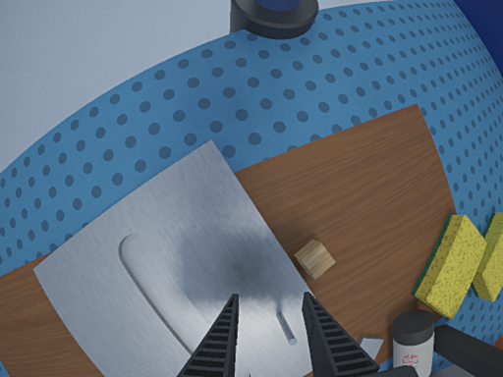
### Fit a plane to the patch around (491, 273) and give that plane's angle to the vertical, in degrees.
90°

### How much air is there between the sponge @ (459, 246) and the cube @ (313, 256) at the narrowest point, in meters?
0.109 m

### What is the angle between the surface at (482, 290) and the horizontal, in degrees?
89°

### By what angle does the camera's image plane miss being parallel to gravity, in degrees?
83°

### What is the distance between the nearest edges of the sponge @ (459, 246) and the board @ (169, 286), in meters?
0.084 m

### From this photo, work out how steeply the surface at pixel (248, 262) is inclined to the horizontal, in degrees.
0°

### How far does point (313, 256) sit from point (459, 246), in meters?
0.160 m

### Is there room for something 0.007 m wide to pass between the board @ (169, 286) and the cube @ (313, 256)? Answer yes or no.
No

